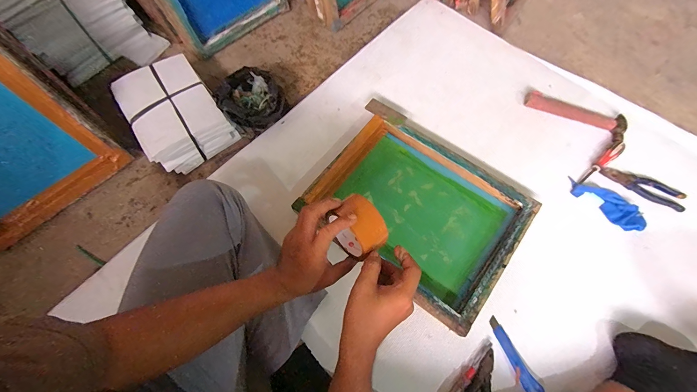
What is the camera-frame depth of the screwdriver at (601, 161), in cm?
75.6
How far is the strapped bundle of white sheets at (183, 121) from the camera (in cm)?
79.0
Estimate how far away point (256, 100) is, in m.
0.749
